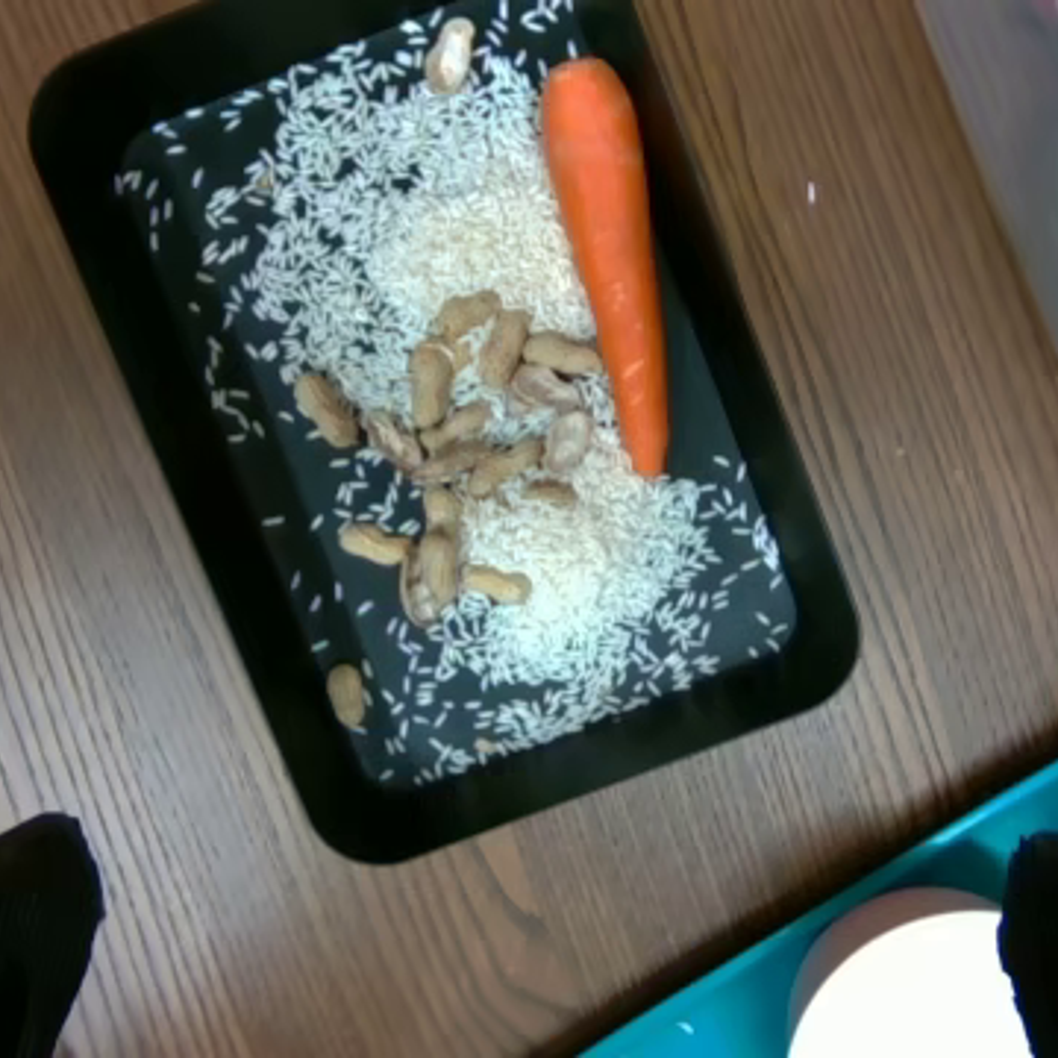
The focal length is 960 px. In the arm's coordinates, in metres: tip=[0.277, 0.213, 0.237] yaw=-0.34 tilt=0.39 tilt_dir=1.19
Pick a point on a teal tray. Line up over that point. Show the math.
Teal tray: at (715, 1000)
Where the gripper would land: (536, 583)
Gap right in the image ≈ 0.068 m
Gap up in the image ≈ -0.153 m
Image right, in the arm's axes = (cos(yaw), sin(yaw)) = (cos(-0.34), sin(-0.34)) = (0.943, -0.333)
Image up, in the arm's axes = (-sin(yaw), cos(yaw)) = (0.333, 0.943)
Move = gap right × image right + gap up × image up = 0.068 × (0.943, -0.333) + (-0.153) × (0.333, 0.943) = (0.013, -0.167) m
New position = tip + move = (0.277, 0.213) + (0.013, -0.167) = (0.290, 0.046) m
Distance to move = √(0.013² + (-0.167)²) = 0.168 m
Lined up to begin with (within 0.02 m)? 0.168 ≥ 0.02, so no
